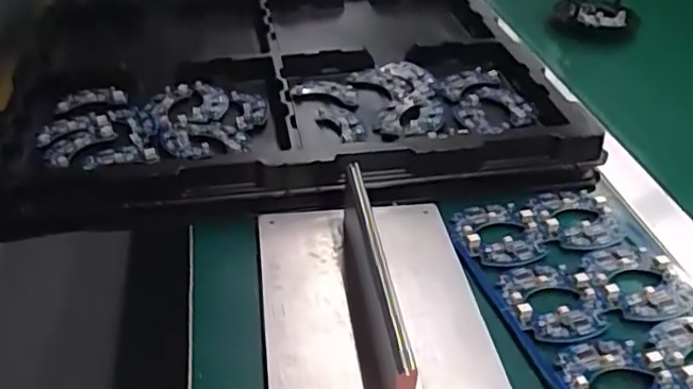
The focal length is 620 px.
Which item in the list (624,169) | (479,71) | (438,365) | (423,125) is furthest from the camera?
(624,169)

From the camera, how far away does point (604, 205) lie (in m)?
0.506

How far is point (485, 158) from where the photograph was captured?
0.507 meters

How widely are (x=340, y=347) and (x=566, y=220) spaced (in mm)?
220

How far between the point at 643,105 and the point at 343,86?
3.032ft

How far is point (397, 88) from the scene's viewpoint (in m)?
0.591

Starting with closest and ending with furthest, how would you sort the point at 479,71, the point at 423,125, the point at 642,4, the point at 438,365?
the point at 438,365 < the point at 423,125 < the point at 479,71 < the point at 642,4

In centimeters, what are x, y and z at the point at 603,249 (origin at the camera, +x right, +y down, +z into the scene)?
(18.7, 4.0, 47.1)

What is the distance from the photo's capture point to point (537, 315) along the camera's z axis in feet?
1.362

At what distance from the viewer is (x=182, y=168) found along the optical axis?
45.7 centimetres

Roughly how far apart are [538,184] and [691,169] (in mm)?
1027

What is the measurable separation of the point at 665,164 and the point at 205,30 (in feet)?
3.688

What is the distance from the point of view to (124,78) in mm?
572

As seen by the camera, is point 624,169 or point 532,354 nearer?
point 532,354

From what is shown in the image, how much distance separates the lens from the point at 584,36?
2.606ft

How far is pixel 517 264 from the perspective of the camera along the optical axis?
45.4 cm

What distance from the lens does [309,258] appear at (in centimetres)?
44.4

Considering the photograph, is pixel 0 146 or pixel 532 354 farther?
pixel 0 146

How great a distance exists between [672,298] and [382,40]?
17.56 inches

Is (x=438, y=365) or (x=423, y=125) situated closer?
(x=438, y=365)

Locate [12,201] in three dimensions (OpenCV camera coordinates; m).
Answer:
(-0.253, 0.005, 0.451)

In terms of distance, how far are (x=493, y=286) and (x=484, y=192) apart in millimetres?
100

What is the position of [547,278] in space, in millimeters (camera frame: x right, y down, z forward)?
(139, 59, 443)
